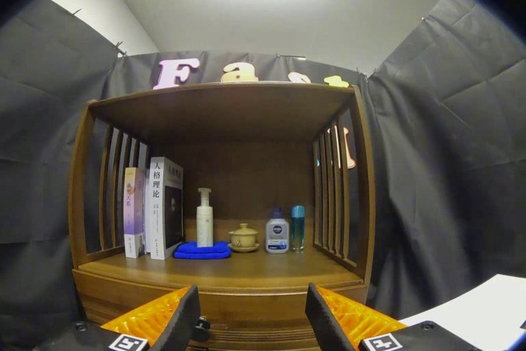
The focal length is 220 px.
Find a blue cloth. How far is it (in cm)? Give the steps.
Location: (188, 251)
Endpoints: (175, 250), (229, 249)
Span in the image = √((229 - 175)² + (250 - 249)²) = 54 px
Real span ≈ 12.9 cm
Distance = focal length × real span / span in the image = 220 × 12.9 / 54 = 52.6 cm
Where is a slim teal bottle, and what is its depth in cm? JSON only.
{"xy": [295, 241], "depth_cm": 59.0}
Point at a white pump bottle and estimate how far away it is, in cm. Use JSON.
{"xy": [204, 210], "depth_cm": 57.4}
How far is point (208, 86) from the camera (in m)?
0.35
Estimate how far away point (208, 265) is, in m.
0.45
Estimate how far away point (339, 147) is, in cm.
44.5
